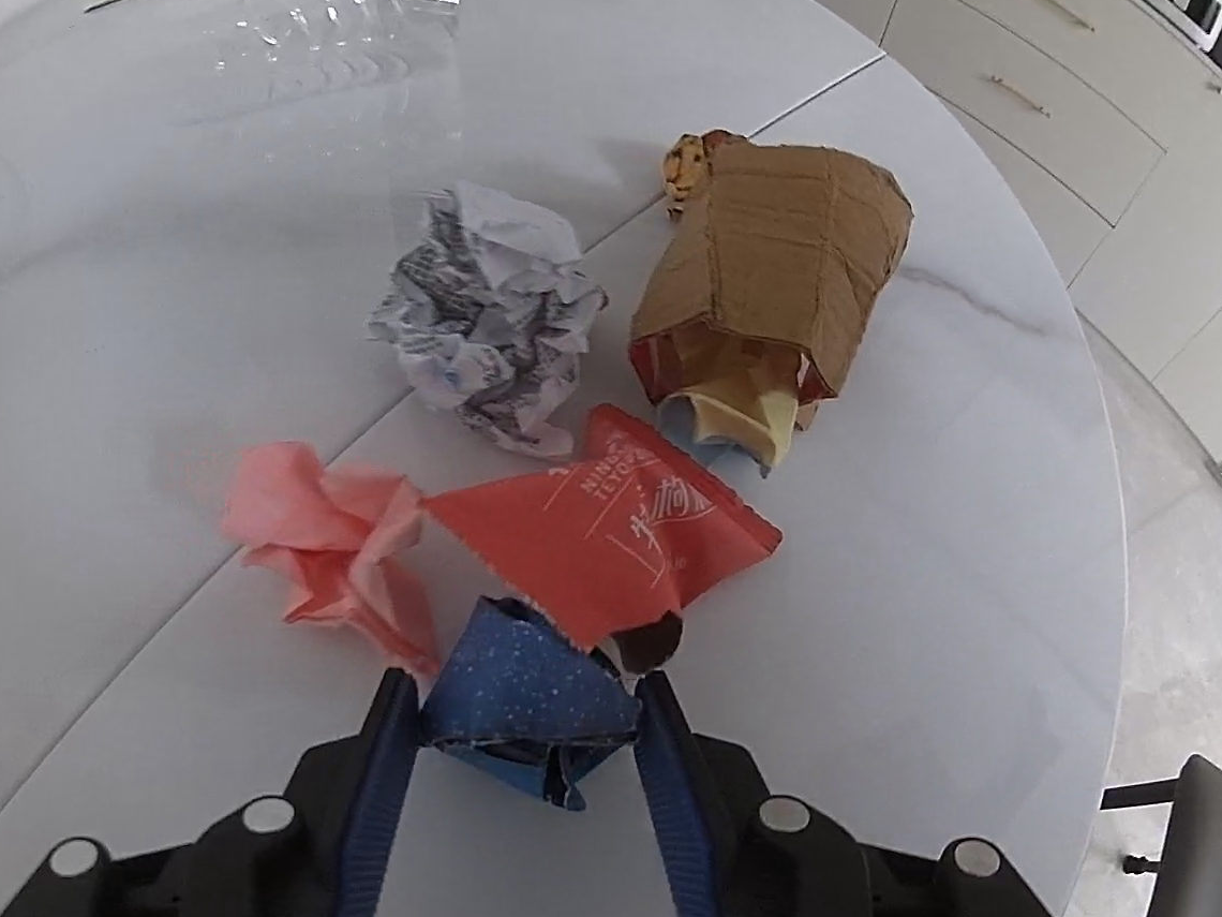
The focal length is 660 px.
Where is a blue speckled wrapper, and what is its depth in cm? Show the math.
Position in the image: (519, 707)
Endpoints: (448, 659), (616, 748)
Span in pixels = sqrt((616 - 448)**2 + (748 - 659)**2) = 190 px
Physical span ~ 3.5 cm
Depth = focal length * physical span / span in pixels = 660 * 3.5 / 190 = 12.2 cm
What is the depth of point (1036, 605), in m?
0.161
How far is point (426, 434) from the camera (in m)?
0.171
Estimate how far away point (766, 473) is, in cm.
16.0
